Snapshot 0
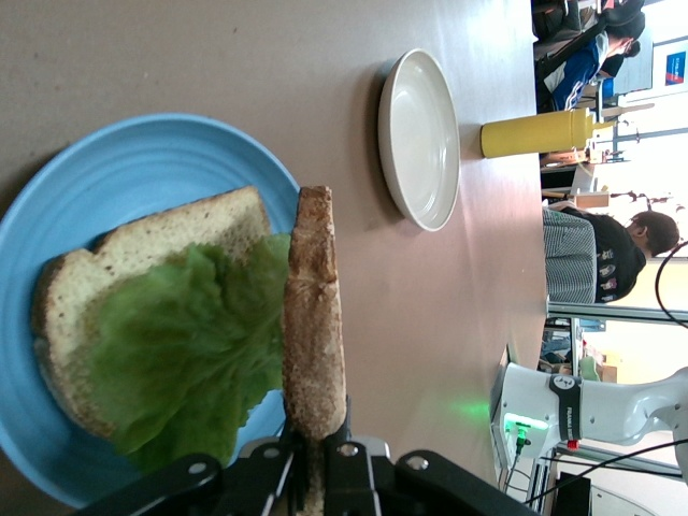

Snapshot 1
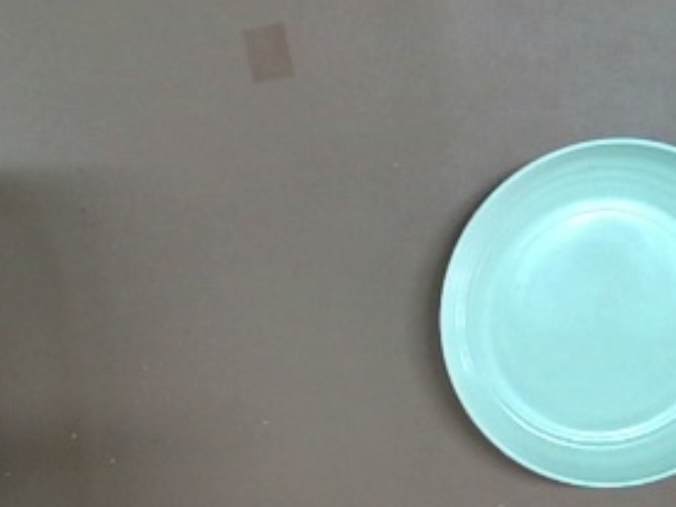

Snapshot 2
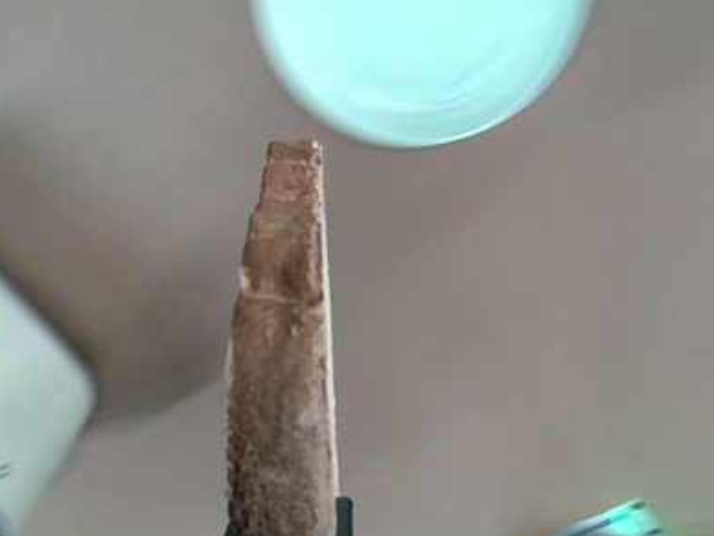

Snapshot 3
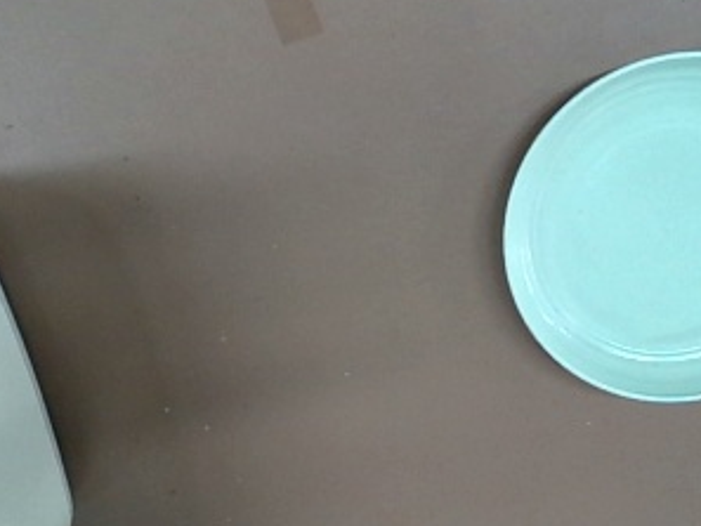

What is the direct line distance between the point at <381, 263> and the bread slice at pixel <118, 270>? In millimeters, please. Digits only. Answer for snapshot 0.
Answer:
282
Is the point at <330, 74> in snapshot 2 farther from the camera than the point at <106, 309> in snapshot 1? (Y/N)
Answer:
N
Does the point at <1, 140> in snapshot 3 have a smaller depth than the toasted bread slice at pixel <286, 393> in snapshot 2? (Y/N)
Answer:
N
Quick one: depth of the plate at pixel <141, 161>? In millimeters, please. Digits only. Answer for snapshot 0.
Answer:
210
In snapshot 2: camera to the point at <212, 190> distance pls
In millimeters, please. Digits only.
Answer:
528
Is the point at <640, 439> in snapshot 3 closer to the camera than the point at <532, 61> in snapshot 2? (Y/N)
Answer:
N
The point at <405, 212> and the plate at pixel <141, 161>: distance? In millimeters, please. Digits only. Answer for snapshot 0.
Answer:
290
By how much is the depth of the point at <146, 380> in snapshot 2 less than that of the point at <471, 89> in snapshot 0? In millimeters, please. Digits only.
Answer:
100
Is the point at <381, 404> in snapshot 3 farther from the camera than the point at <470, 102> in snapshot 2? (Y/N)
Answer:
Y
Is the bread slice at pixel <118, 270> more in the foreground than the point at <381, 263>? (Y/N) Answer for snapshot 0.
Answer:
Y
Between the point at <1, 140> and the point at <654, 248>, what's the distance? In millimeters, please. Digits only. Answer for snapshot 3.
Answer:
383
